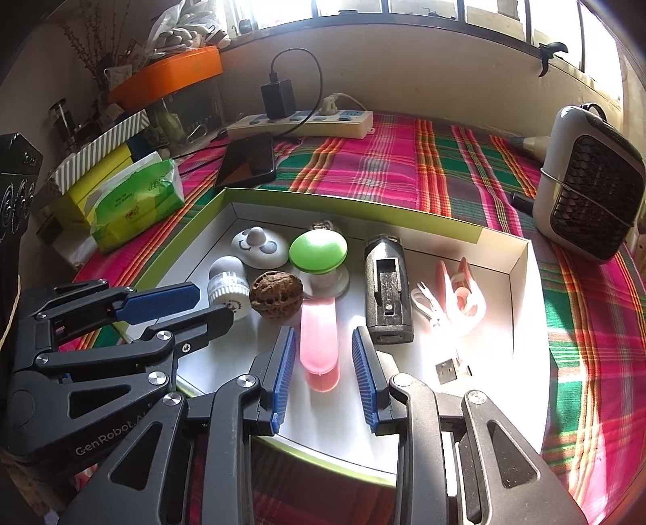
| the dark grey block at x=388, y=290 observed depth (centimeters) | 13 |
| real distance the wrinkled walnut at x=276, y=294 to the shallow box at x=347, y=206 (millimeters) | 78 |
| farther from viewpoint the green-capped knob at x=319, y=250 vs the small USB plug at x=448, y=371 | green-capped knob |
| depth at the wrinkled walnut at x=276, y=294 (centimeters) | 13 |
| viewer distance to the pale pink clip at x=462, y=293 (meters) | 0.13 |
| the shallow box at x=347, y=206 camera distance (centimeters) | 17 |
